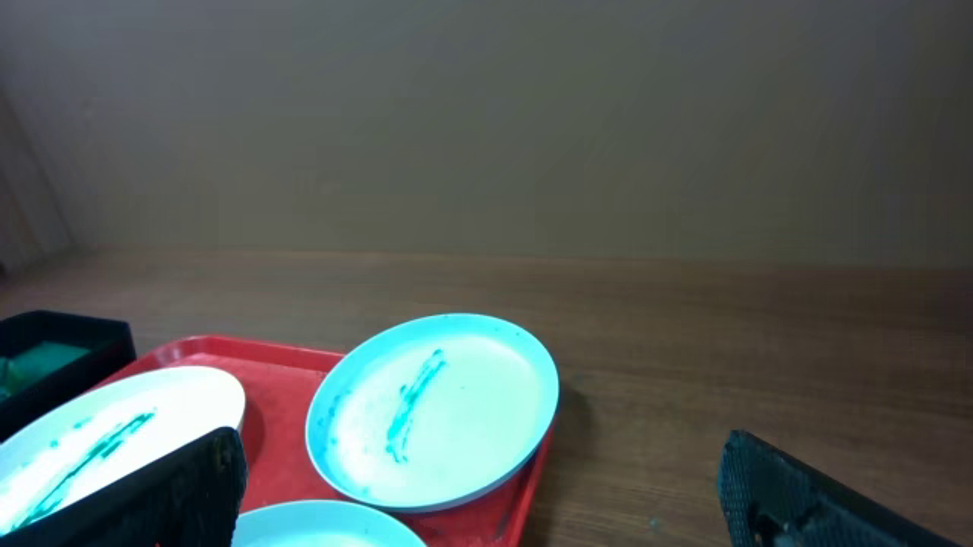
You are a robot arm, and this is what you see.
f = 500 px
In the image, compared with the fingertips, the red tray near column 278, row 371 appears higher.
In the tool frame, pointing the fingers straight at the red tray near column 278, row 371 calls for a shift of 19.0 cm left and 20.2 cm down.
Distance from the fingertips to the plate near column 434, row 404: 28.5 cm.
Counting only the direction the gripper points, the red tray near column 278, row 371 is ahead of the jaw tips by 30.3 cm.
